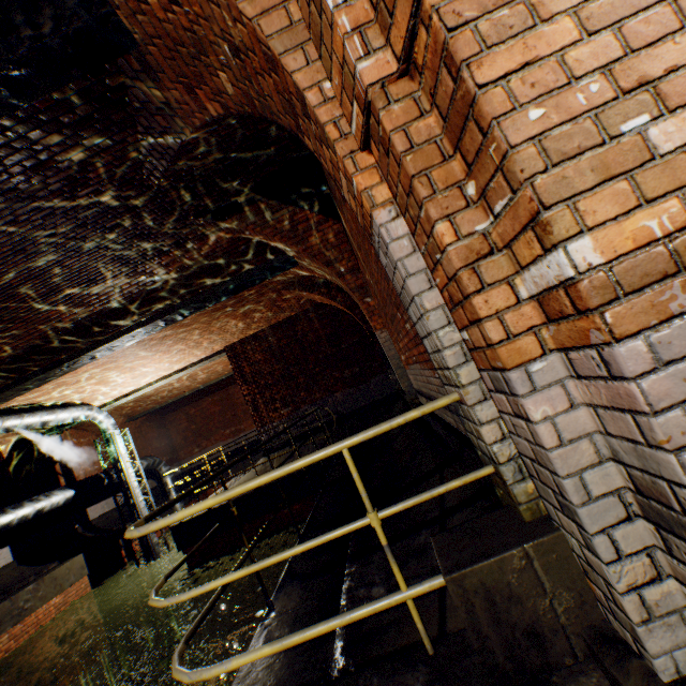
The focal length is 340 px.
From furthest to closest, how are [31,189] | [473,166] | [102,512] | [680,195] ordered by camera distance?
[102,512], [31,189], [473,166], [680,195]

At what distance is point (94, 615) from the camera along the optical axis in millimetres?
11062

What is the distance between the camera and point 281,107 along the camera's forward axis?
7.01 ft

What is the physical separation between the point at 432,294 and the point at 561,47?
88 cm

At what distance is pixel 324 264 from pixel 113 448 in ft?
35.4

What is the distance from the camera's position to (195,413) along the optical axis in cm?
2217

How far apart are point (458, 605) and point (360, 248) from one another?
4.18 m

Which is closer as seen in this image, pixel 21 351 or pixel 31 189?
pixel 31 189

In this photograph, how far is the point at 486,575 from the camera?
134cm

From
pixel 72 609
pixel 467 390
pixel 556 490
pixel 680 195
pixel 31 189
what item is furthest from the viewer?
pixel 72 609

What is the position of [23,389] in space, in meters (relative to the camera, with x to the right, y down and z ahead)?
(-6.95, 1.01, 7.45)

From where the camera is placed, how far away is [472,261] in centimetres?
117

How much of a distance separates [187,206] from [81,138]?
5.71ft

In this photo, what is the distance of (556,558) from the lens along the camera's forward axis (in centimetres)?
132

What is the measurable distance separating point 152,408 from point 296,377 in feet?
33.2

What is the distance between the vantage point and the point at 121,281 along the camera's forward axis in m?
5.83

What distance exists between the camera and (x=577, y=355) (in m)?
1.01

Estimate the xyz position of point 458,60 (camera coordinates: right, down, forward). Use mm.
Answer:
(317, -777, 944)

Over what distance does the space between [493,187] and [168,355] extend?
11.6 m

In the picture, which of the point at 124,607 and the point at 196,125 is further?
the point at 124,607

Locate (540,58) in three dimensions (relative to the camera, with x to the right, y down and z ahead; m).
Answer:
(0.53, -0.76, 0.91)

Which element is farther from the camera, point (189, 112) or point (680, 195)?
point (189, 112)

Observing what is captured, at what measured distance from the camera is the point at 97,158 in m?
3.46
